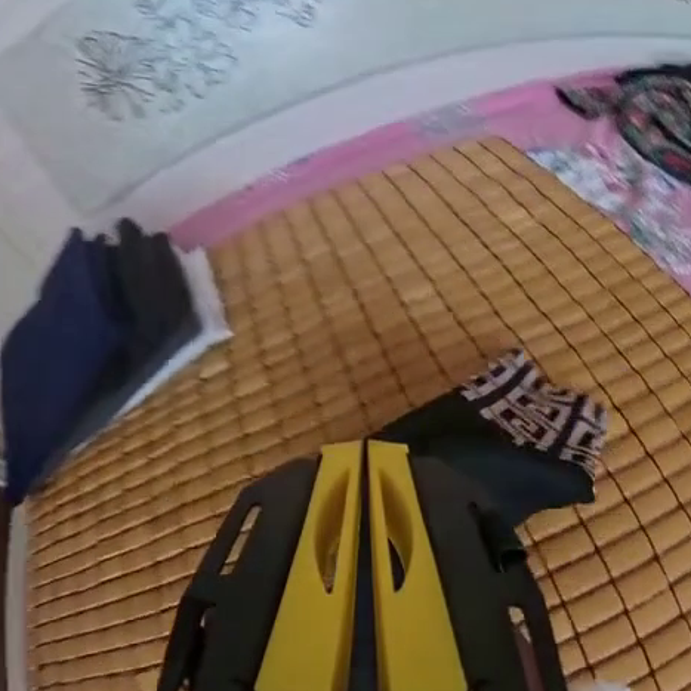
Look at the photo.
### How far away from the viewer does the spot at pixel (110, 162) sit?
Somewhere near 62.1 centimeters.

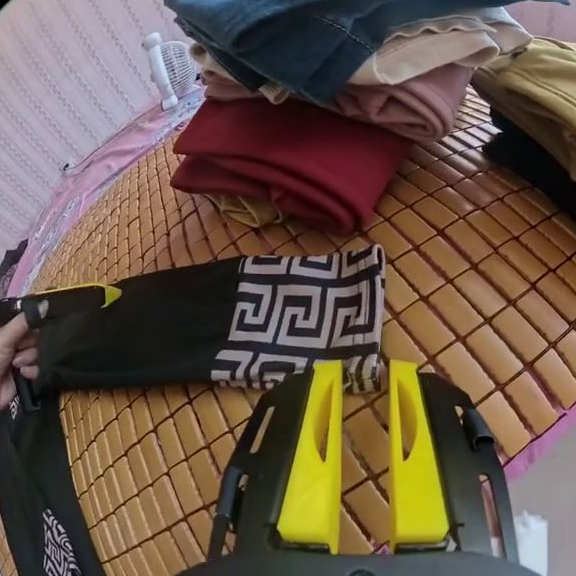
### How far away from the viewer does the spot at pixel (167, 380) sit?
Somewhere near 23.0 centimeters.

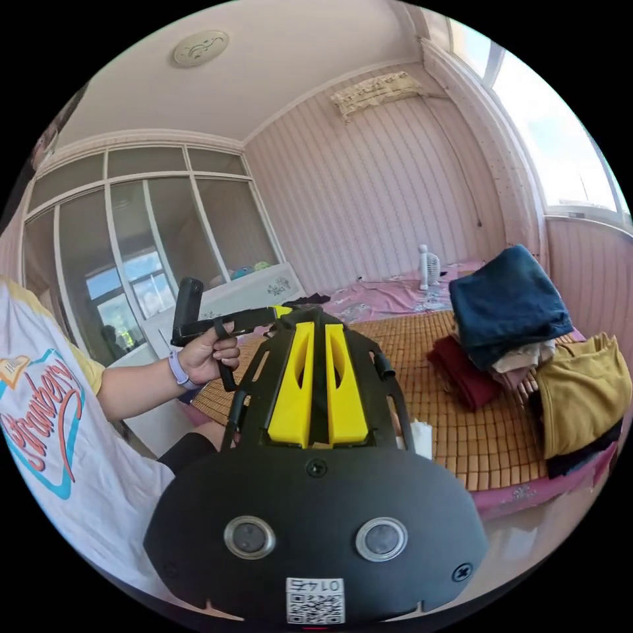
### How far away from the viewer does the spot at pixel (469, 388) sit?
Somewhere near 36.8 centimeters.

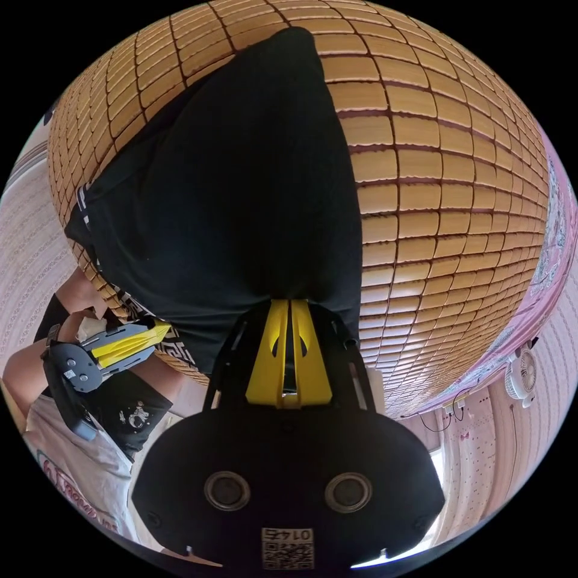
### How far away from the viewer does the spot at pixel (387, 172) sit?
Somewhere near 7.9 centimeters.

